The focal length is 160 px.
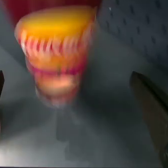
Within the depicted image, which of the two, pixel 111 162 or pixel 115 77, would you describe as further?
pixel 115 77

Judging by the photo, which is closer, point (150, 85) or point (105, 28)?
point (150, 85)

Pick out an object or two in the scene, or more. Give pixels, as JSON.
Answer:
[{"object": "blurred can", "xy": [57, 51]}]

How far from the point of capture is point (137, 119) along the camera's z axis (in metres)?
0.254

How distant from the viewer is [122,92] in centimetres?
26.7

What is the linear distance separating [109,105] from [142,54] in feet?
0.367

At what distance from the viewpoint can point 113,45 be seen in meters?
0.298

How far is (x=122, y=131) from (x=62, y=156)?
3.57 inches

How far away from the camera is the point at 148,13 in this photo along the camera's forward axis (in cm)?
24.7

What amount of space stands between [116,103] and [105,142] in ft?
0.196

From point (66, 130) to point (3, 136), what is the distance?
0.289ft

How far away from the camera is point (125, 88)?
0.884 feet

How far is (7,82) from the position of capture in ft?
0.796

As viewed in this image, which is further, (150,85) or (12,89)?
(12,89)

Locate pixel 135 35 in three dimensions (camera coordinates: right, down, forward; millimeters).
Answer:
(81, -78, 286)

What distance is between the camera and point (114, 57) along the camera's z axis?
0.947 feet

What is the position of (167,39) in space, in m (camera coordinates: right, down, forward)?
(0.117, -0.063, 0.261)

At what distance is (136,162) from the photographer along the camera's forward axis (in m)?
0.232
